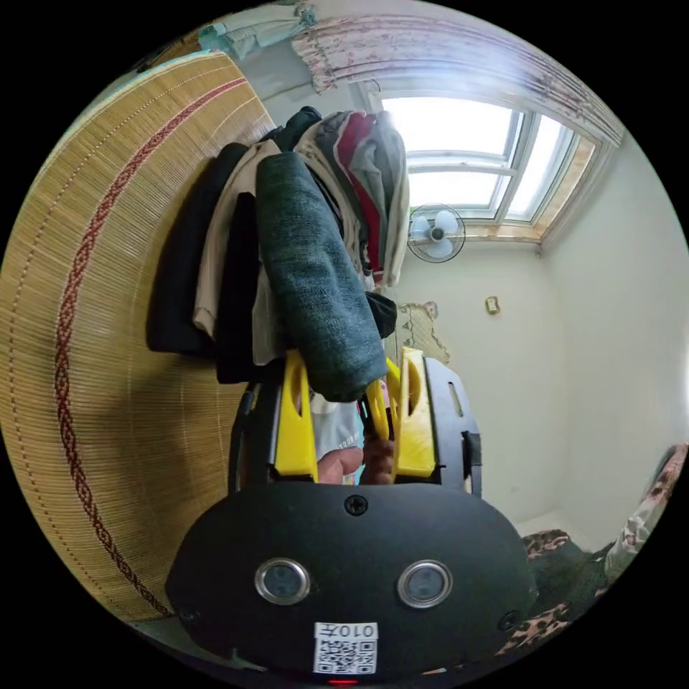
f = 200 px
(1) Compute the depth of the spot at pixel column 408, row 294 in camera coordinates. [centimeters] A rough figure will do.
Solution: 249 centimeters
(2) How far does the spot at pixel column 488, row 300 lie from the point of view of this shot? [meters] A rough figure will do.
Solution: 2.23 meters
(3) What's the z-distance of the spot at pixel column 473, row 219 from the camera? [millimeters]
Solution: 2010 millimeters
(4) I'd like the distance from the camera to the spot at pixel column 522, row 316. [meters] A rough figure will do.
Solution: 2.08 meters
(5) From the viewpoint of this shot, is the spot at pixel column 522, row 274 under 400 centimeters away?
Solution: yes
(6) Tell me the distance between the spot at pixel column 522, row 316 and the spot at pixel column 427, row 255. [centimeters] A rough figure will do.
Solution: 168 centimeters
